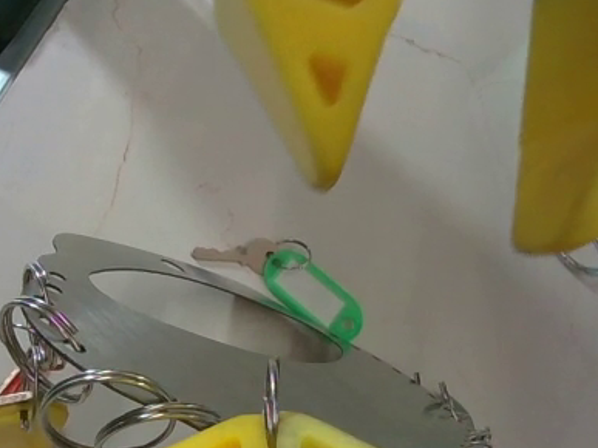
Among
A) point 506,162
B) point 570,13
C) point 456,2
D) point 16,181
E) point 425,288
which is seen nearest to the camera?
point 570,13

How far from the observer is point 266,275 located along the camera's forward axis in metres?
0.253

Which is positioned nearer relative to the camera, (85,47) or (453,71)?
(85,47)

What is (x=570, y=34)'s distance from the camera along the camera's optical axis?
10.6 cm

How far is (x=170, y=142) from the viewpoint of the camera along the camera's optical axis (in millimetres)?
267

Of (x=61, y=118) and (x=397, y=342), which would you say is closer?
(x=61, y=118)

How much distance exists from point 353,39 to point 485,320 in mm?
248

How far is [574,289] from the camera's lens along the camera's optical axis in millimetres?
346

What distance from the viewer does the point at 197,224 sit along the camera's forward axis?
0.251 meters

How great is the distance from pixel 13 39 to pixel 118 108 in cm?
5.4

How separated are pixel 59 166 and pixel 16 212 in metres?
0.028

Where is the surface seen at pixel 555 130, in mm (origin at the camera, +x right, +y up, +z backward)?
(41, 15, -100)

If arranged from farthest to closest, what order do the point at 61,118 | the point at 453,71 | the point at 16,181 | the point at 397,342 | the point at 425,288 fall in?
the point at 453,71 > the point at 425,288 > the point at 397,342 > the point at 61,118 > the point at 16,181

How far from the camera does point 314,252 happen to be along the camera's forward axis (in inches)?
10.72

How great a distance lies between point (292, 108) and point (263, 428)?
0.044 metres

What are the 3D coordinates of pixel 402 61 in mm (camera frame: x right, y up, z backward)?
(65, 103, -390)

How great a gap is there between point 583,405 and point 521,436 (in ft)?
0.161

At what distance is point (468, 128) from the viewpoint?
0.383m

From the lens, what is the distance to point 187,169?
26.4cm

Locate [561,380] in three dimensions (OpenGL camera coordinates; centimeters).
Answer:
(12.8, -7.7, -30.2)

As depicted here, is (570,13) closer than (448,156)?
Yes

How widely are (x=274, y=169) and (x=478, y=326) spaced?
124mm

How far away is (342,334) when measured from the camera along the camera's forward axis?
0.837 feet
